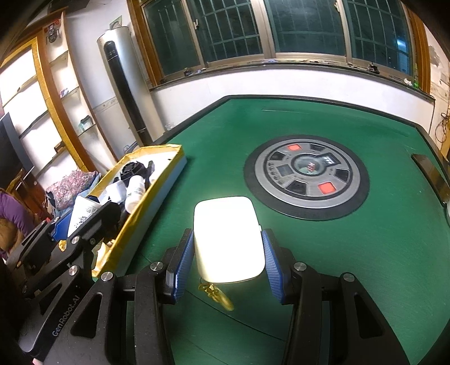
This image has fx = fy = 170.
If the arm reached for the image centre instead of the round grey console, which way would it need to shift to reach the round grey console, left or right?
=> Right.
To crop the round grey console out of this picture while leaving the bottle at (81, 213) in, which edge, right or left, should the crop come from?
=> Right.
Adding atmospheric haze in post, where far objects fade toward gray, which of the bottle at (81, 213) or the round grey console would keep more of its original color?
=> The bottle.
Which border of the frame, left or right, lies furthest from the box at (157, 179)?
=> Right.
